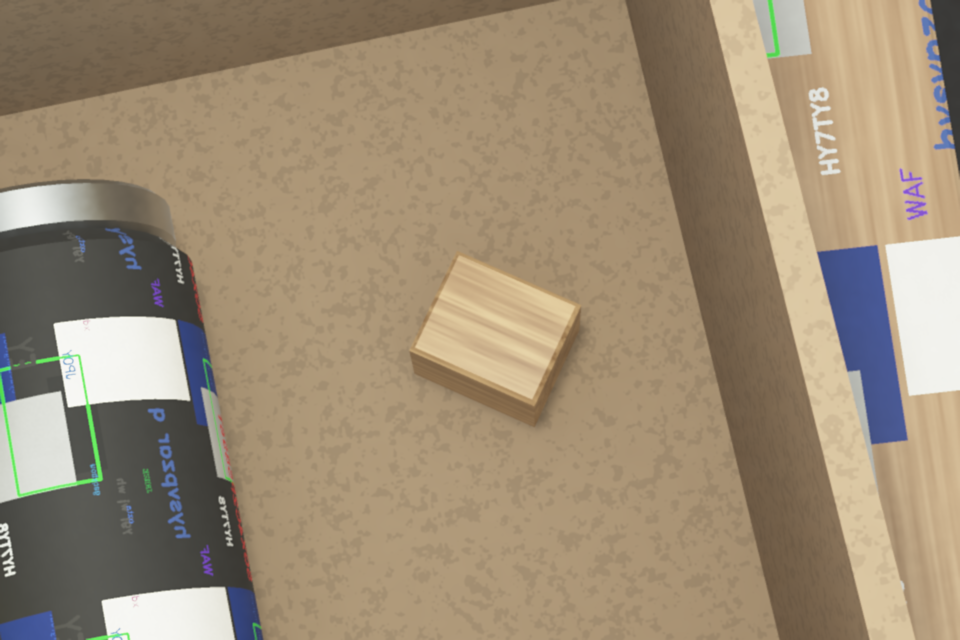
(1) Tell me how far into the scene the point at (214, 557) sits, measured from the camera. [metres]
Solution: 0.662
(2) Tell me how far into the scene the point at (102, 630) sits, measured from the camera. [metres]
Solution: 0.638
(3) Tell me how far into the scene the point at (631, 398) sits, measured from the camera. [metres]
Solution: 0.739
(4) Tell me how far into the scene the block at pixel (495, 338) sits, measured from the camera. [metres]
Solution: 0.710
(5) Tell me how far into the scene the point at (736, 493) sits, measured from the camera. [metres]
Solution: 0.732
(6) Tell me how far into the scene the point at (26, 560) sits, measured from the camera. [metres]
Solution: 0.643
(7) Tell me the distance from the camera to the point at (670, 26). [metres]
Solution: 0.675
